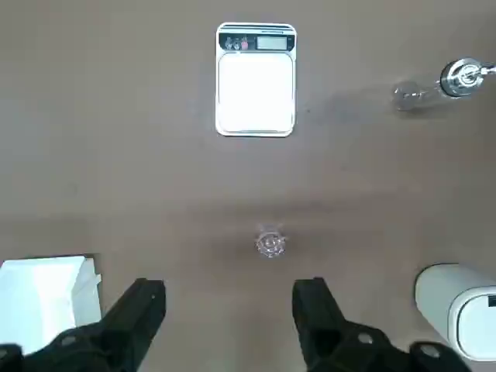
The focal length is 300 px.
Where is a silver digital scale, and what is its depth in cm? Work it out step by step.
Position in the image: (256, 53)
Opposite edges: (255, 135), (256, 23)
Apparent size = √((256 − 255)² + (135 − 23)²) = 112 px
Real size ≈ 20.5 cm
Distance from the camera = focal length × real size ÷ apparent size = 300 × 20.5 ÷ 112 = 54.9 cm
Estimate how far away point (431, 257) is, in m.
0.633
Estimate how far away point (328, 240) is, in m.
0.626
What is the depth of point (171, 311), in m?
0.646
